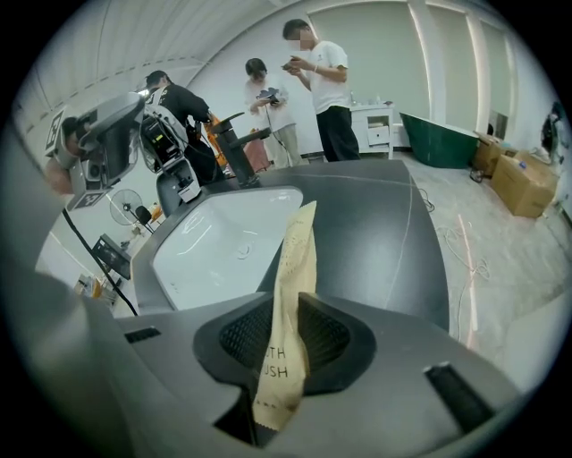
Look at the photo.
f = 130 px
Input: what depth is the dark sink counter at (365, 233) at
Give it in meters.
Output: 0.15
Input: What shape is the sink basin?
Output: The sink basin is roughly rectangular with rounded corners.
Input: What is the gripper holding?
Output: A tan paper packet
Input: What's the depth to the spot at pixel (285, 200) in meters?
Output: 0.27
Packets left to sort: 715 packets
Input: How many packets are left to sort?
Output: There are 715 packets left to sort.
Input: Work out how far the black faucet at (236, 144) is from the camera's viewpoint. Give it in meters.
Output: 0.30
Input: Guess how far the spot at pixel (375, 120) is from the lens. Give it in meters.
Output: 1.57
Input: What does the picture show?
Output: A gripper's wide-angle view of a room with a dark counter and white sink, several people standing beyond it, and boxes and a green tub to the right.
